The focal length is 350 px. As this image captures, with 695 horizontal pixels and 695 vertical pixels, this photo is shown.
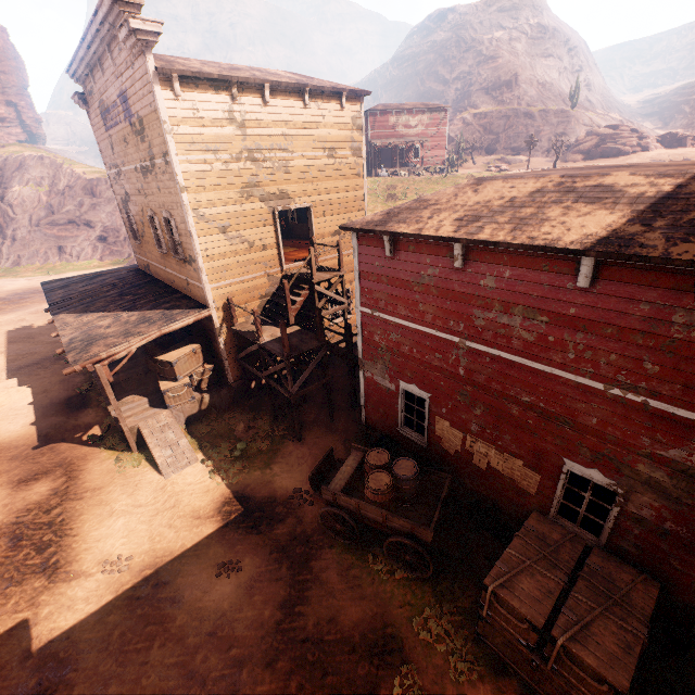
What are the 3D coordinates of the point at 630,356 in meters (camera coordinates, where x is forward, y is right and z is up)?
(5.13, 4.18, -0.14)

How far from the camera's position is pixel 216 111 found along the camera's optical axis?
35.5 ft

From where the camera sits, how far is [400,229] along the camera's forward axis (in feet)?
23.8

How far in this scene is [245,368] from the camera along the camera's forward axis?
47.0ft

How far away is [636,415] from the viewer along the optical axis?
534cm

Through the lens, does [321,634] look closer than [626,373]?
No

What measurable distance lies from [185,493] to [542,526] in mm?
9490

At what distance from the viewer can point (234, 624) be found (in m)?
7.31

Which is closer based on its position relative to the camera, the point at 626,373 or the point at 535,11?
the point at 626,373

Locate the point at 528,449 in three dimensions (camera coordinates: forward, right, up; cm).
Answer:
(697, 363, -204)

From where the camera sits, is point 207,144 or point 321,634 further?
point 207,144

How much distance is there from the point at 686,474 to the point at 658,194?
417cm

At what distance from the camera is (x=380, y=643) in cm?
686

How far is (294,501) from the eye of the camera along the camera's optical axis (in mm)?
9977

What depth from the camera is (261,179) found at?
487 inches

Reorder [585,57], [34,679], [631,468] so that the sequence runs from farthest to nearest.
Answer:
[585,57] > [34,679] > [631,468]

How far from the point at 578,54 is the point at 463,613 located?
94.1 meters

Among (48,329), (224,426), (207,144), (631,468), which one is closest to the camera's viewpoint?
(631,468)

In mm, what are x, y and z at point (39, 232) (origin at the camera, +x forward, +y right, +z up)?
(43781, -38787, 14434)

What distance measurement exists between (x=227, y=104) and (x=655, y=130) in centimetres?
8211

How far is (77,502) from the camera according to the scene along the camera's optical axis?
34.2ft

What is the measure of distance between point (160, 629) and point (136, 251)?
17248mm

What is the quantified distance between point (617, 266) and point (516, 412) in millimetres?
3169
